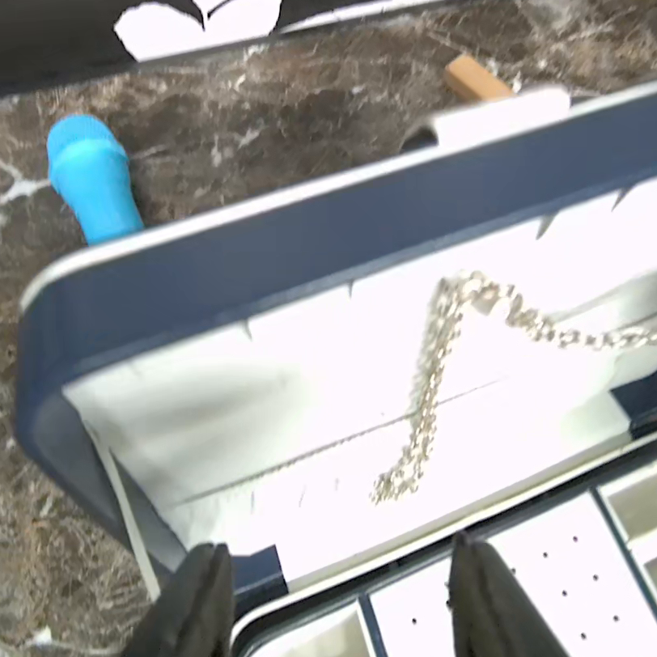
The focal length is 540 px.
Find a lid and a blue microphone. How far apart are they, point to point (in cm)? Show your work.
Lid: pixel (281, 394), depth ≈ 16.2 cm
Blue microphone: pixel (86, 158), depth ≈ 34.2 cm
Difference in the image plane ≈ 17.1 cm
Depth difference = 34.2 - 16.2 = 18.0 cm
Straight-line distance = √(difference in the image plane² + depth difference²) = √(17.1² + 18.0²) = 24.8 cm
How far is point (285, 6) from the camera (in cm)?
46.3
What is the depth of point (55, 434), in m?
0.113
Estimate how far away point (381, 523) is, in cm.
23.3
